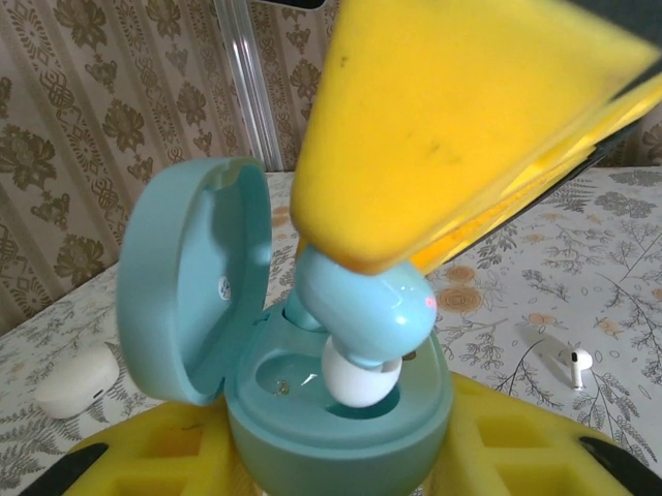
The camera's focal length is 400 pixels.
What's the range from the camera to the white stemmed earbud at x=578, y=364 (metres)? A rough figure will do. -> ~0.26 metres
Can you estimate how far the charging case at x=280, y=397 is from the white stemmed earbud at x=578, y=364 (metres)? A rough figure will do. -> ~0.27 metres
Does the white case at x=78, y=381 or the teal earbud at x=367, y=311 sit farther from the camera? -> The white case
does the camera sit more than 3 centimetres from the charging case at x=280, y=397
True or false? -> True
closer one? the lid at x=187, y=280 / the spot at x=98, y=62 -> The lid at x=187, y=280
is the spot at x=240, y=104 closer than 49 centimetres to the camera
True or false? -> False
